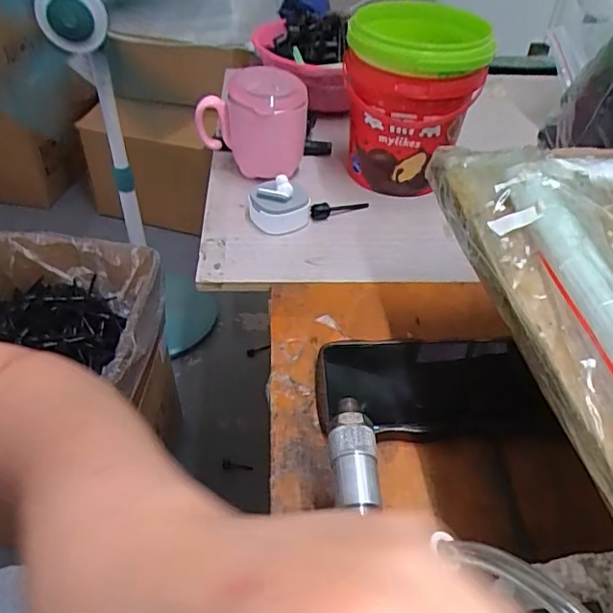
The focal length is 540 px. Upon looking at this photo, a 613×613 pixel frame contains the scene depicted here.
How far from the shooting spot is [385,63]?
1.579 feet

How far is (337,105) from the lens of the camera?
0.691 metres

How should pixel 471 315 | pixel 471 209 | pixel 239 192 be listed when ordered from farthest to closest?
pixel 239 192 → pixel 471 315 → pixel 471 209

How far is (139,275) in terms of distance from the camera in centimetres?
93.0

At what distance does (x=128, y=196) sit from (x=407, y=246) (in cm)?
86.7

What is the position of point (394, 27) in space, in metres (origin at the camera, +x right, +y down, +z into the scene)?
(0.094, -0.298, 0.579)

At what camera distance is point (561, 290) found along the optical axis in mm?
248

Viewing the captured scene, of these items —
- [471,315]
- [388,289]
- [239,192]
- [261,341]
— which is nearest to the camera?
[471,315]

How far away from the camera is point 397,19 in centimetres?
55.8

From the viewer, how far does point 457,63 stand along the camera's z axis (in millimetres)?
477

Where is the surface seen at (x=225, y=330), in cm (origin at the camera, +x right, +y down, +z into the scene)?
(-21.0, 6.1, 140.7)

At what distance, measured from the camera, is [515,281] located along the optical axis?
10.43 inches

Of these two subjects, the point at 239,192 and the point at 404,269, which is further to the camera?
the point at 239,192

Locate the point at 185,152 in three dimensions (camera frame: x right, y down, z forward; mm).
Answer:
(-326, -417, 1469)

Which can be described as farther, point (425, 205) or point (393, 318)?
point (425, 205)

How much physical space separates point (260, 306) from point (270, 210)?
0.961 m

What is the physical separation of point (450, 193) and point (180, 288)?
1.088m

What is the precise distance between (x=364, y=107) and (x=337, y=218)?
4.34 inches

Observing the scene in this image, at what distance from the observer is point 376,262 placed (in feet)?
1.608

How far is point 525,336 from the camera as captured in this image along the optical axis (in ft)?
0.787

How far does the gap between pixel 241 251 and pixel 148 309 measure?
390 millimetres

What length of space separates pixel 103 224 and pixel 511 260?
1.683 metres

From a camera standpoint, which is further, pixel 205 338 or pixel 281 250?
pixel 205 338
